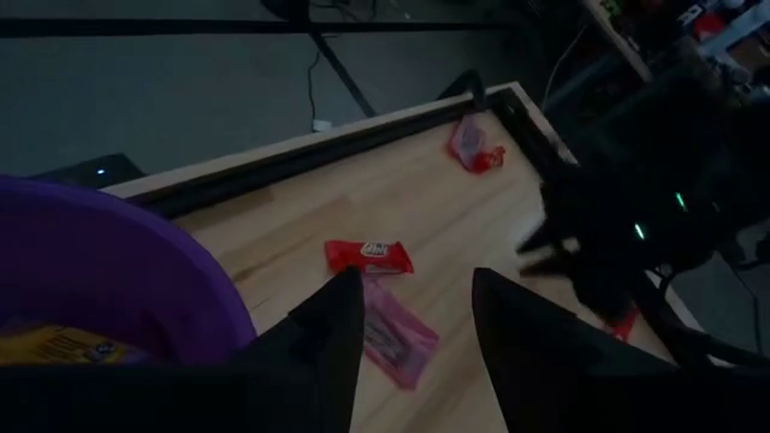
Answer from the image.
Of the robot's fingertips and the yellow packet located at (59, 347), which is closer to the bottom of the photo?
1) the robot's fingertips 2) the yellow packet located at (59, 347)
2
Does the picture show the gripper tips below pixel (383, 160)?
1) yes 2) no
1
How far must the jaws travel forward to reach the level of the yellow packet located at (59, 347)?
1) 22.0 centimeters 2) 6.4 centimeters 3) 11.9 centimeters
2
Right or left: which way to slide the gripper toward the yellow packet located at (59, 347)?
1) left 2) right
1
